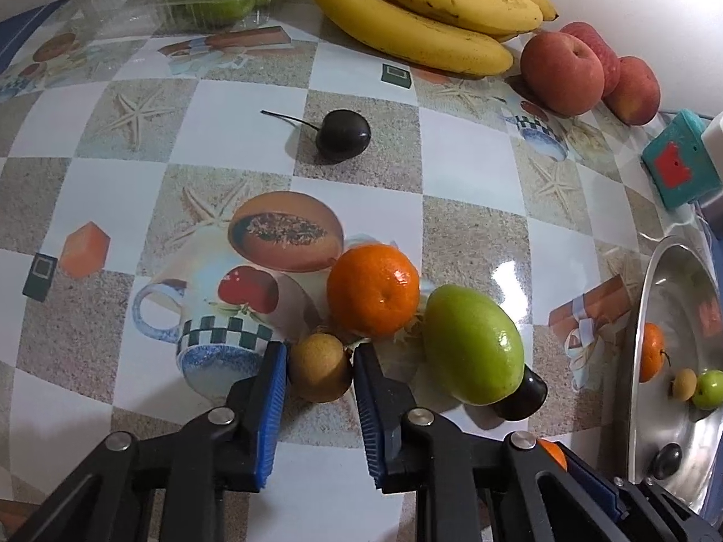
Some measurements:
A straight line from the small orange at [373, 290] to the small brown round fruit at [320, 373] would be 3.4 cm long.
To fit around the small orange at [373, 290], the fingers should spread 3.4 cm.
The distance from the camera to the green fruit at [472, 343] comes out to 11.1 cm.
